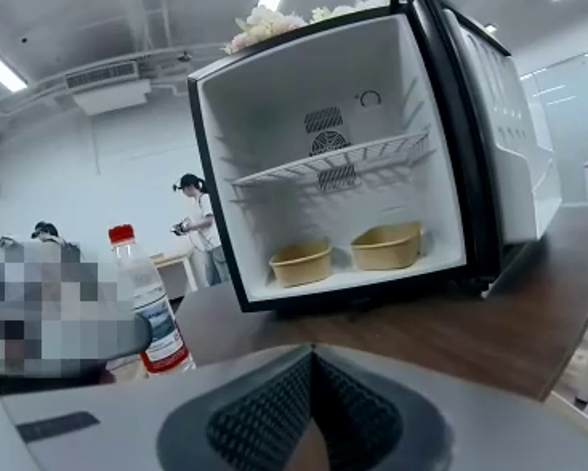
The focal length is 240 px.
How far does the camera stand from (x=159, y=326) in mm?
281

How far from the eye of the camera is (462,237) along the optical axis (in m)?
0.324

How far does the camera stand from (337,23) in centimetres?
31.2

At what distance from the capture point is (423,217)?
18.70 inches

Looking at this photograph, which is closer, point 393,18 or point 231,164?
point 393,18

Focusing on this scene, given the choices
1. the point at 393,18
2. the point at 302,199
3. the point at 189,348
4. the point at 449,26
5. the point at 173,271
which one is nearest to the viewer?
the point at 449,26

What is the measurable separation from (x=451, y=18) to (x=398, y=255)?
1.250 ft

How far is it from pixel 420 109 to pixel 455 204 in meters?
0.170

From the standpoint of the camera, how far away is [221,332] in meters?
0.448

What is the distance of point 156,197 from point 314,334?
11.590 ft

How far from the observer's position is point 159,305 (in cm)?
28.6

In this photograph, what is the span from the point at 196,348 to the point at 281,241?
0.310 metres

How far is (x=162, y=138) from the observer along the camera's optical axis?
125.50 inches

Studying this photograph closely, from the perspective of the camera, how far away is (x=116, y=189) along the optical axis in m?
3.056

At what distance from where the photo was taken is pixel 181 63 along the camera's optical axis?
2.757 meters

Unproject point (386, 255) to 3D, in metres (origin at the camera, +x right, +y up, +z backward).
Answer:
(0.148, -0.033, -0.369)

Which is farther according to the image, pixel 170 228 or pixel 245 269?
pixel 170 228

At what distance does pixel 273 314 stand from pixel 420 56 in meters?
0.524

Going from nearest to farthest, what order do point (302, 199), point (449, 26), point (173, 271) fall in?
1. point (449, 26)
2. point (302, 199)
3. point (173, 271)

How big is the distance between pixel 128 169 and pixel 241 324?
3644 millimetres

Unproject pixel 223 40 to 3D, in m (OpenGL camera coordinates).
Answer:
(-1.105, 2.863, -2.970)

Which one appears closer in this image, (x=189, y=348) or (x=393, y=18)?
(x=393, y=18)

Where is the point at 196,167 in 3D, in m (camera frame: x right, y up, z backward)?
(-1.414, 0.968, -3.326)
